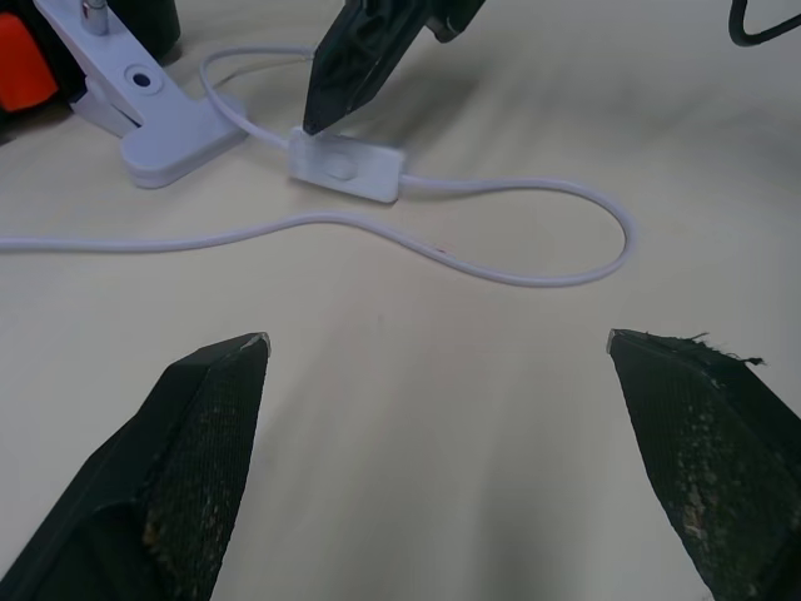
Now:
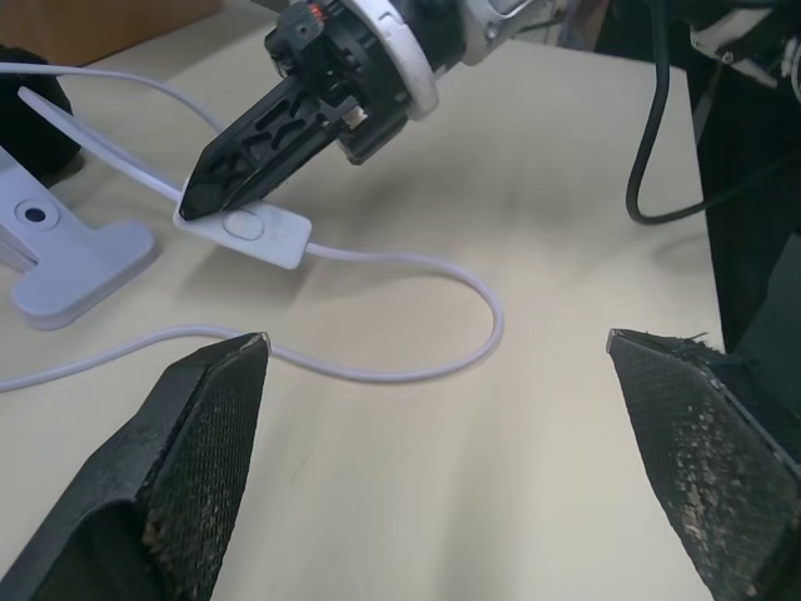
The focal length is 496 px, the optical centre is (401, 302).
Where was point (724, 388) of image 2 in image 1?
on the gripper
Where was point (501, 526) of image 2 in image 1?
[568, 405]
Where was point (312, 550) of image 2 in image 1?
[381, 401]
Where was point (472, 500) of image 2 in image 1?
[540, 379]
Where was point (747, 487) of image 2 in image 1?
on the gripper
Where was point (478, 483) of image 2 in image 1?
[548, 366]
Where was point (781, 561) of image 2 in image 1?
on the gripper
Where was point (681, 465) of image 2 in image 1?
on the gripper
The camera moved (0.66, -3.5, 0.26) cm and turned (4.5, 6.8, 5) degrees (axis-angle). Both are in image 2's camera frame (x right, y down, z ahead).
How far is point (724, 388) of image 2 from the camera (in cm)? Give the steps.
Same point in image 1: it moves with the camera, so can't triangulate
Estimated depth ≈ 6.7 cm
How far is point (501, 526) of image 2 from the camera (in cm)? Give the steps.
Same point in image 1: (568, 405)
Lens distortion: small
Corrected for the turn = (568, 405) rotated by (-4.5, -6.8, -5) degrees = (517, 430)
Parallax in y = 430 - 526 = -96 px
Pixels from centre = 430 - 302 = 128 px
Depth = (focal length * move down - pixels from centre * move ahead) / parallax = (496 * (-3.5) - 128 * 0.26) / (-96) = (-1736 - 33.28) / (-96) = -1769.28 / (-96) = 18.4 cm
